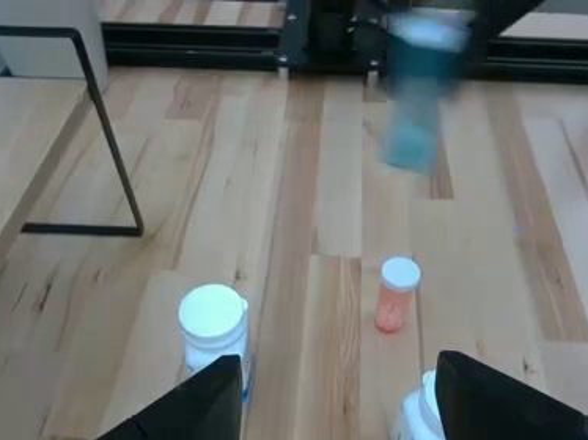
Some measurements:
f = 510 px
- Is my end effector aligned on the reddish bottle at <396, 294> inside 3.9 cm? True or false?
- false
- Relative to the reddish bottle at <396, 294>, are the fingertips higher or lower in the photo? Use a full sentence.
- The fingertips are lower in the photo.
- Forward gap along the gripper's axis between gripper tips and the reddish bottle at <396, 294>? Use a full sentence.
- Along where the gripper points, the separation between its tips and the reddish bottle at <396, 294> is 23.3 cm.
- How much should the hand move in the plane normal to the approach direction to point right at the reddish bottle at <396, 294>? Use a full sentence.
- In the gripper's frame, pointing the fingers straight at the reddish bottle at <396, 294> calls for a shift of 6.2 cm right and 6.8 cm down.
